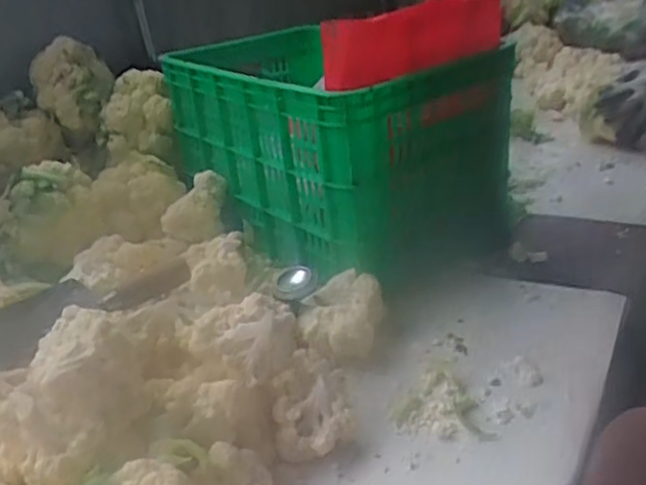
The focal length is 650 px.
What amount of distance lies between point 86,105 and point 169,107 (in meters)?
0.157

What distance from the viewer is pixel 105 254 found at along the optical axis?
3.044 ft

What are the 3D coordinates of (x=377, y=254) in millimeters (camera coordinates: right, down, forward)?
(77, 17, 921)

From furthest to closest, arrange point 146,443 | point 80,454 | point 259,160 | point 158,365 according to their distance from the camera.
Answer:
1. point 259,160
2. point 158,365
3. point 146,443
4. point 80,454

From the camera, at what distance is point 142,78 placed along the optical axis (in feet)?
3.733

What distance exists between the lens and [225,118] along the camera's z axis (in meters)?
0.982

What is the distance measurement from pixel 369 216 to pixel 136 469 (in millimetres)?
456

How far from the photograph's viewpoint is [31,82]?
1128 millimetres

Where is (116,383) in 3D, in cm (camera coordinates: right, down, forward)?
(-18.6, 12.7, 58.8)

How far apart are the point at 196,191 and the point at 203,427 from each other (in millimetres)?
471

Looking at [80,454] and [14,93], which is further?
[14,93]

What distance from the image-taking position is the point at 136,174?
104.9 centimetres

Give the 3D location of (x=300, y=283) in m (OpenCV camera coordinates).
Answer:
(-0.030, 0.054, 0.854)

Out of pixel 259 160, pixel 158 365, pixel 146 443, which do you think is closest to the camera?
pixel 146 443

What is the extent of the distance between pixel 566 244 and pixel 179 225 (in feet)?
1.939

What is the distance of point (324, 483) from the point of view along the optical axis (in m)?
0.628

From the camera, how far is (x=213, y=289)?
749 mm

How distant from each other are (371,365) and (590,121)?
822 mm

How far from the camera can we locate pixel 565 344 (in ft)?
2.500

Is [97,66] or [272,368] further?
[97,66]

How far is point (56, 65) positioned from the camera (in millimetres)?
1133

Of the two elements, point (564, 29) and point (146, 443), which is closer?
point (146, 443)

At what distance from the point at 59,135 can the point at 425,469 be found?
0.857 m
